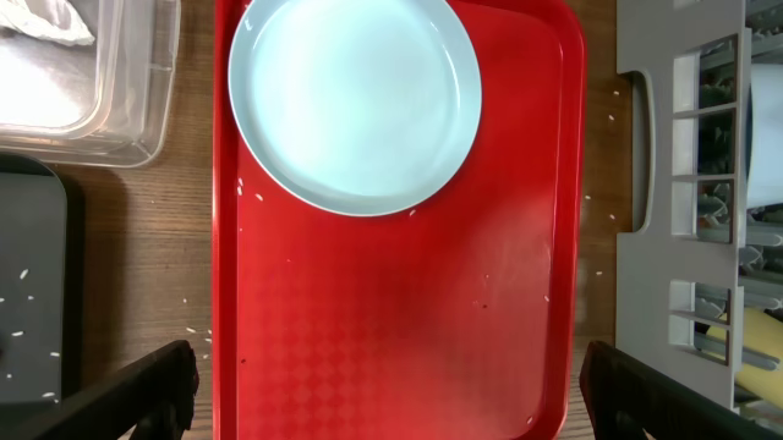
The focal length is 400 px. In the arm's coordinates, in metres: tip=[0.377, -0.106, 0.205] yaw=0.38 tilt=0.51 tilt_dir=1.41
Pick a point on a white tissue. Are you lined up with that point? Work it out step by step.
White tissue: pixel (44, 18)
Spot straight below the gripper: (312, 257)
Gap right in the image ≈ -0.156 m
Gap up in the image ≈ 0.144 m
Image right, in the arm's axes = (cos(yaw), sin(yaw)) = (cos(0.38), sin(0.38)) = (0.929, 0.371)
Image up, in the arm's axes = (-sin(yaw), cos(yaw)) = (-0.371, 0.929)
Move = gap right × image right + gap up × image up = -0.156 × (0.929, 0.371) + 0.144 × (-0.371, 0.929) = (-0.198, 0.076) m
New position = tip + move = (0.377, -0.106) + (-0.198, 0.076) = (0.179, -0.030) m
Distance to move = √((-0.198)² + 0.076²) = 0.212 m
Lined up (within 0.02 m)? 0.212 ≥ 0.02, so no
